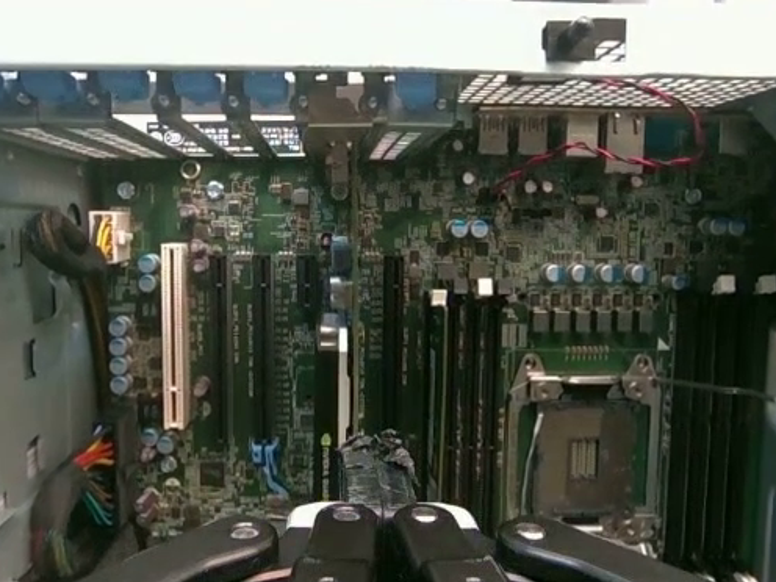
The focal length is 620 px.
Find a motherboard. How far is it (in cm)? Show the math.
Pixel: (308, 301)
Edge pixels: (110, 330), (675, 330)
Size in the image = 675 − 110 = 565 px
Actual size ≈ 27.1 cm
Depth = focal length × actual size ÷ size in the image = 620 × 27.1 ÷ 565 = 29.7 cm
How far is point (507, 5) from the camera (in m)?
0.140
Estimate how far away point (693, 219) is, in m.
0.296
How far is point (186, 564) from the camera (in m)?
0.090
